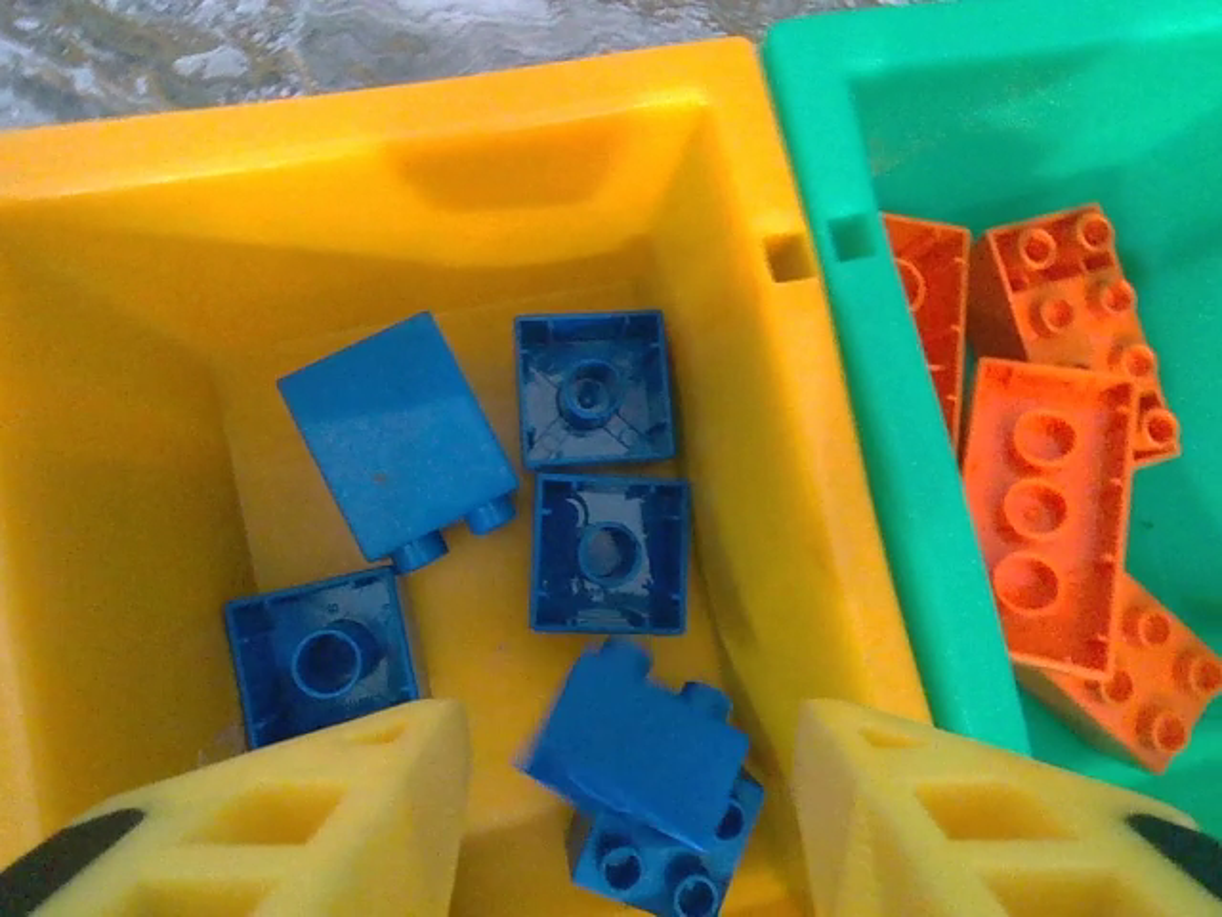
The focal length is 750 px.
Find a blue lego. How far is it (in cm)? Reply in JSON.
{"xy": [392, 425], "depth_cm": 14.1}
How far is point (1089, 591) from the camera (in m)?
0.15
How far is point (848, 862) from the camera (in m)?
0.07
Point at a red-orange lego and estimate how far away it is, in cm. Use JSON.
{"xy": [1051, 428], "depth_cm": 16.0}
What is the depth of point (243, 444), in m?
0.17
